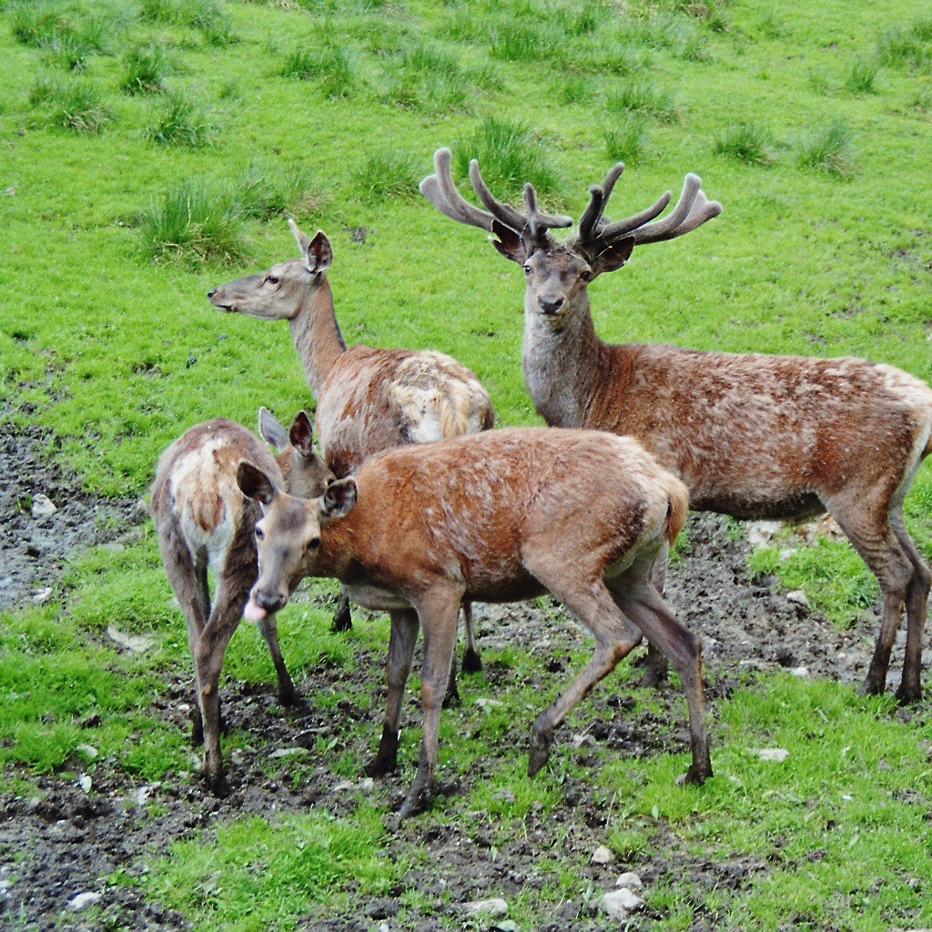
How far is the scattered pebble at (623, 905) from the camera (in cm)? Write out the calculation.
Opposite edges: (606, 913), (633, 892)
True size ~ 12.7 cm
Apparent size = sqrt((633 - 606)**2 + (913 - 892)**2) = 34 px
Focal length ~ 1290 px
Distance from the camera = focal length * true size / apparent size = 1290 * 12.7 / 34 = 481.9 cm
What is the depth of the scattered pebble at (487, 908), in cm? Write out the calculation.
Opposite edges: (462, 907), (507, 907)
True size ~ 16.7 cm
Apparent size = 507 - 462 = 45 px
Distance from the camera = focal length * true size / apparent size = 1290 * 16.7 / 45 = 478.7 cm
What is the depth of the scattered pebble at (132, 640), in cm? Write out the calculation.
Opposite edges: (105, 630), (150, 647)
True size ~ 25.0 cm
Apparent size = sqrt((150 - 105)**2 + (647 - 630)**2) = 48 px
Distance from the camera = focal length * true size / apparent size = 1290 * 25.0 / 48 = 671.9 cm
